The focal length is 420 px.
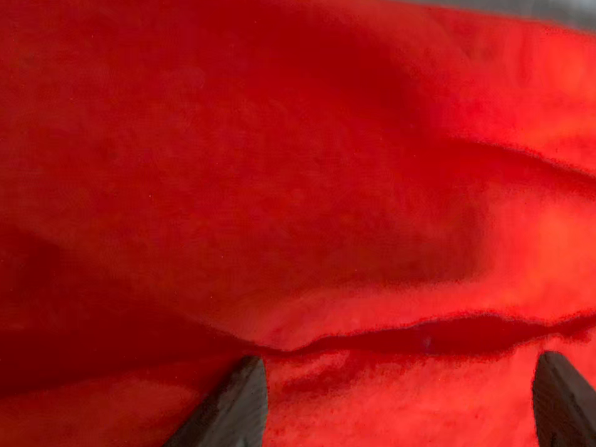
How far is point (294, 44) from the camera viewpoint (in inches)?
3.58

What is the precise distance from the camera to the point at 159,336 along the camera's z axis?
99mm

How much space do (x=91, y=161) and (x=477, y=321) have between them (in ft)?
0.340

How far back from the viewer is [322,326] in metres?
0.107

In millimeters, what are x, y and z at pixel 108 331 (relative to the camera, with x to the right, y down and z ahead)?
(-34, 18, 97)

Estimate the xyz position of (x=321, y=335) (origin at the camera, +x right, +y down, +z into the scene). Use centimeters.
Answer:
(0.7, 2.4, 10.8)

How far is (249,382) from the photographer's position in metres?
0.094

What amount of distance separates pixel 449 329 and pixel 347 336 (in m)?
0.030

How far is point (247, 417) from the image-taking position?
0.309ft

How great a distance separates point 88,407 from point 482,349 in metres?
0.096

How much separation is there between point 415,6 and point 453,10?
0.039 feet

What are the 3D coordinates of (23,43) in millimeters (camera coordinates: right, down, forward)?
(-45, -29, 80)

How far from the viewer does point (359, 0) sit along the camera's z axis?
9.2 centimetres

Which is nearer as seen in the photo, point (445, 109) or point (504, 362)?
point (445, 109)

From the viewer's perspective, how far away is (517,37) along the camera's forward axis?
0.343 ft

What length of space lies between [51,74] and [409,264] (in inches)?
3.24

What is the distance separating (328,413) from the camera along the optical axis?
111mm

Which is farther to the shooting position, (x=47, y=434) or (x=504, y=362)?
(x=504, y=362)

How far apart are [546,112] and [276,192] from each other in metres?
0.083

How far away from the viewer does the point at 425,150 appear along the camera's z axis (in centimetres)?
10.4
